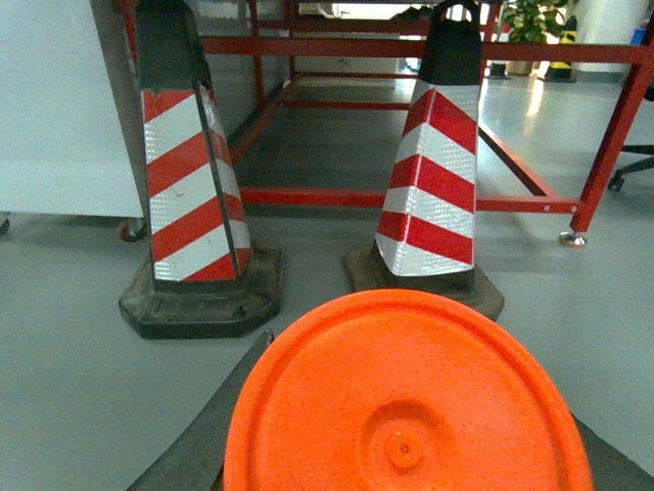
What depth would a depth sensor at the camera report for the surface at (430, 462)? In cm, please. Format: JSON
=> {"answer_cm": 6.2}
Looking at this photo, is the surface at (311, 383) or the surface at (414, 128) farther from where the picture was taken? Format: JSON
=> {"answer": "surface at (414, 128)"}
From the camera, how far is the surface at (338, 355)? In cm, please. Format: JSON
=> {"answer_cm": 6.5}
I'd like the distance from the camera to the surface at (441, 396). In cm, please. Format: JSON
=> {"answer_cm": 6.4}
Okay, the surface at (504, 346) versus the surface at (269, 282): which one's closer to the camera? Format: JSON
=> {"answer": "surface at (504, 346)"}
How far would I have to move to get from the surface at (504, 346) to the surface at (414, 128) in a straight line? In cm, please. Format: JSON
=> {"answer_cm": 87.7}
